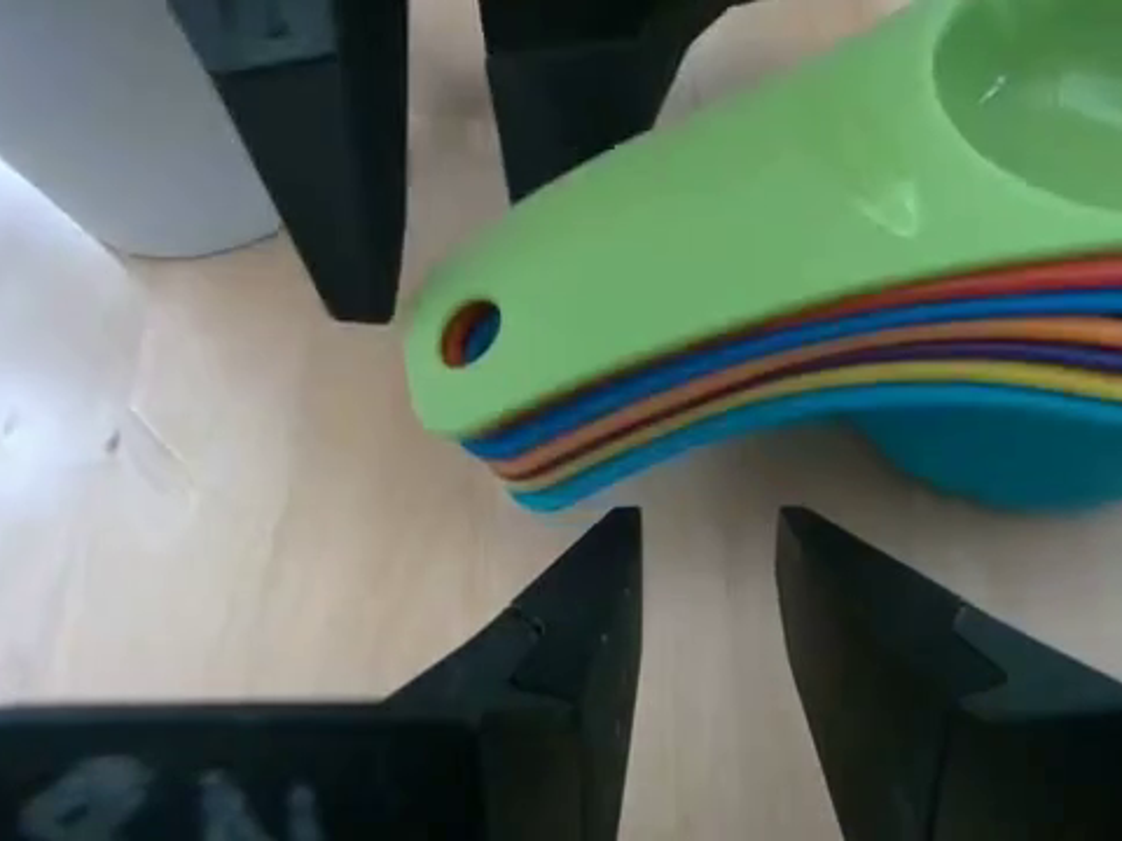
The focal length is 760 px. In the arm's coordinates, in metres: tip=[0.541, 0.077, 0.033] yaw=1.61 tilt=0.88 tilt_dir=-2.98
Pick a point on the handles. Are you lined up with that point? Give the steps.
Handles: at (606, 386)
Where the gripper would land if it went straight down: (736, 613)
Gap right in the picture: about -0.013 m
Gap up in the picture: about 0.014 m
Picture right, in the arm's axes = (cos(yaw), sin(yaw)) = (cos(1.61), sin(1.61)) = (-0.039, 0.999)
Picture up, in the arm's axes = (-sin(yaw), cos(yaw)) = (-0.999, -0.039)
Move = gap right * picture right + gap up * picture up = -0.013 * (-0.039, 0.999) + 0.014 * (-0.999, -0.039) = (-0.013, -0.014) m
Target = tip + move = (0.541, 0.077) + (-0.013, -0.014) = (0.528, 0.063) m
Length of the move = sqrt((-0.013)^2 + (-0.014)^2) = 0.019 m
Lined up (within 0.02 m)? 0.019 < 0.02, so yes
